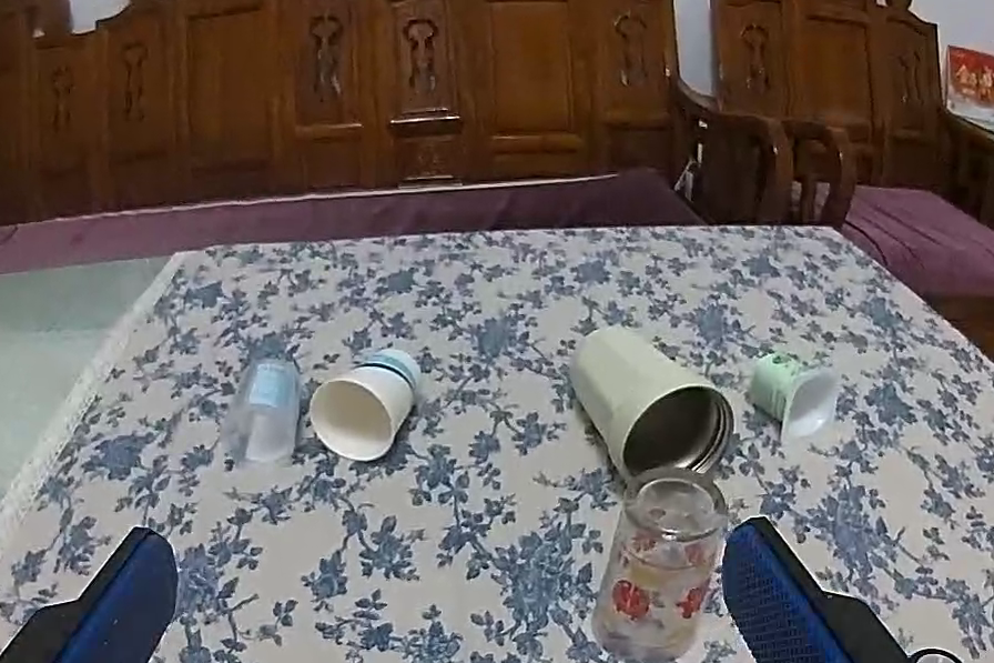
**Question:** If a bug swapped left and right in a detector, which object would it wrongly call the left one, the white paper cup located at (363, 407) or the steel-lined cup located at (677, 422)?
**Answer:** The steel-lined cup

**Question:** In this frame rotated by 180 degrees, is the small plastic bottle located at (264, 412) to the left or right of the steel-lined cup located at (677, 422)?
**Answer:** Right

